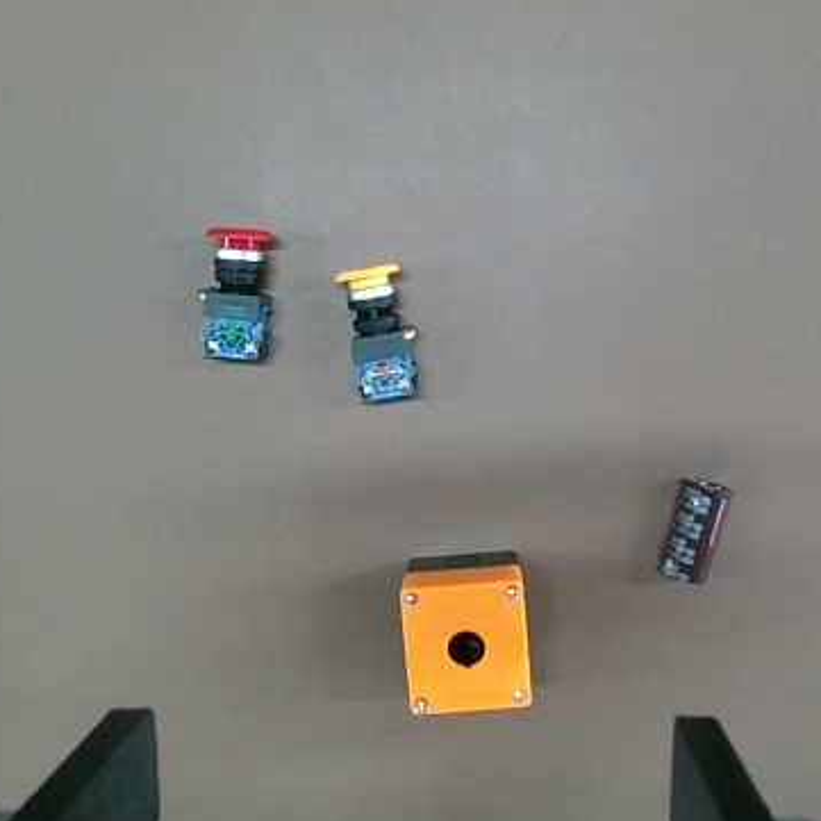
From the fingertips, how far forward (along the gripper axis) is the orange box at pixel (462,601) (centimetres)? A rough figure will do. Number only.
34
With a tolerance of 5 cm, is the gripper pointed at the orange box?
no
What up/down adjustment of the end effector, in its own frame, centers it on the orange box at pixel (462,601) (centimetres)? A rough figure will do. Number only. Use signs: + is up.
-9
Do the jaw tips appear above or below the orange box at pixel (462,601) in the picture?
below
